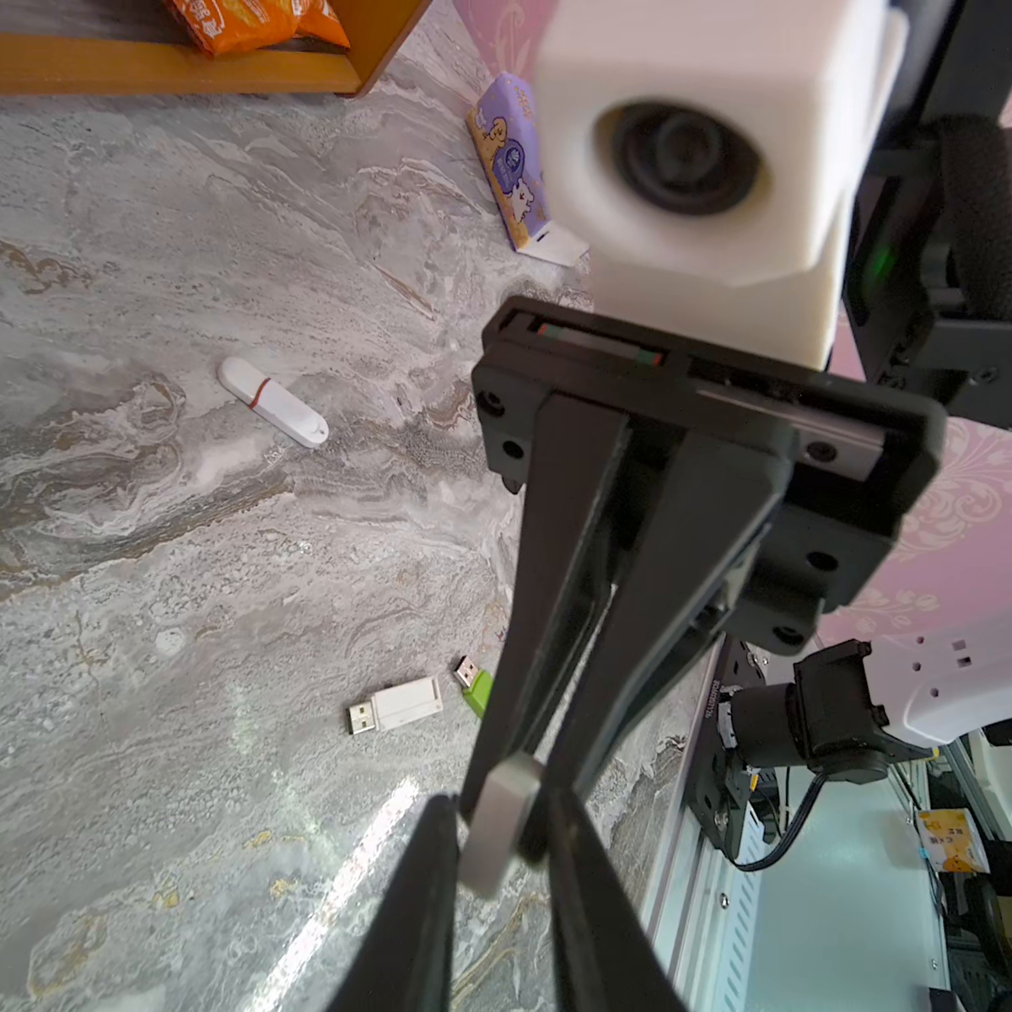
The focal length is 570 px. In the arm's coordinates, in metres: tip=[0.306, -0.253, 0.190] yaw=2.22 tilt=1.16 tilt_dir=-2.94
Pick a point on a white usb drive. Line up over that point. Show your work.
White usb drive: at (496, 826)
Where the gripper would land: (505, 818)
Offset right in the image: about -0.002 m
Offset up in the image: about -0.001 m
Image right, in the arm's axes = (cos(yaw), sin(yaw)) = (cos(2.22), sin(2.22)) = (-0.605, 0.797)
Image up, in the arm's axes = (-sin(yaw), cos(yaw)) = (-0.797, -0.605)
Move = offset right * image right + offset up * image up = -0.002 * (-0.605, 0.797) + (-0.001) * (-0.797, -0.605) = (0.002, -0.001) m
Target = tip + move = (0.306, -0.253) + (0.002, -0.001) = (0.308, -0.254) m
Distance to move = sqrt(0.002^2 + (-0.001)^2) = 0.002 m
Lined up before the move (within 0.02 m)? 0.002 < 0.02, so yes
